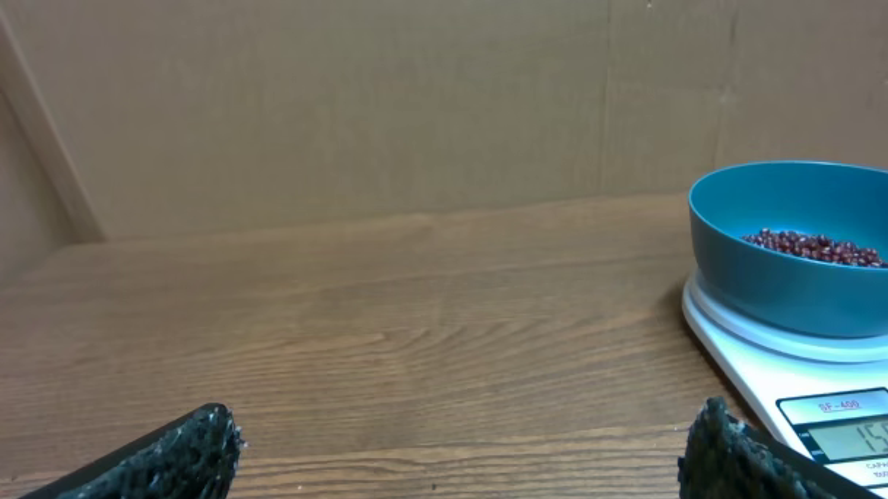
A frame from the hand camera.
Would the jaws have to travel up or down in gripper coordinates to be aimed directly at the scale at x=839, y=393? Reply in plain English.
Move the gripper down.

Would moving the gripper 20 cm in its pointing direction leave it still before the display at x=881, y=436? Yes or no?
No.

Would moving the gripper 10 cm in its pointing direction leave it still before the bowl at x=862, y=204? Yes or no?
Yes.

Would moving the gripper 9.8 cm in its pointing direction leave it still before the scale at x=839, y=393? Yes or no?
Yes.

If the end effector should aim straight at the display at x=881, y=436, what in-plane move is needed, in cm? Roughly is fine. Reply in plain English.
I'd say 22 cm right and 12 cm down.

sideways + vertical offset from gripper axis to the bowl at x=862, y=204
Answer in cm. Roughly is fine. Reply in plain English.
It's 30 cm right and 4 cm down in the gripper's frame.

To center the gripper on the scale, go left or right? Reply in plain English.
It's right for the scale.

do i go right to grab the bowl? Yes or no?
Yes.

